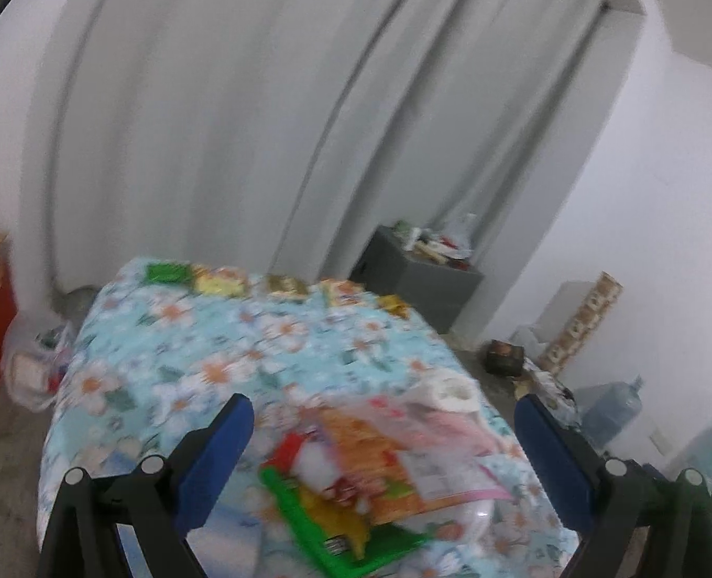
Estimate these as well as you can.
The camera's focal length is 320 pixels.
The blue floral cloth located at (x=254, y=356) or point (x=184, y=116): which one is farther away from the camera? Point (x=184, y=116).
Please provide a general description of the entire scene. A surface covered with a light blue floral cloth holds a pile of colourful packaging near the front and a row of small packets along its far edge. Behind it hang pale grey curtains, with a dark grey cabinet topped by assorted items nearby. Dark gripper fingers appear at the lower left and lower right, and a plastic jug stands near the white wall on the right.
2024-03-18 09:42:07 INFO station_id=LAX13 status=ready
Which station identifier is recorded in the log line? The recorded station identifier is LAX13.
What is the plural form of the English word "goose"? The plural form of "goose" is "geese".
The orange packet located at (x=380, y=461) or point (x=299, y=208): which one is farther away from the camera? Point (x=299, y=208).
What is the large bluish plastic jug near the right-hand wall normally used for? Holding drinking water
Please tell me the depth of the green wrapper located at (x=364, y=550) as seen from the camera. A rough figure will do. 20cm.
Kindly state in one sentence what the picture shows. The picture shows a gripper's view of a flower-patterned covering with assorted colourful packages on it, in a room with pale curtains and white walls.
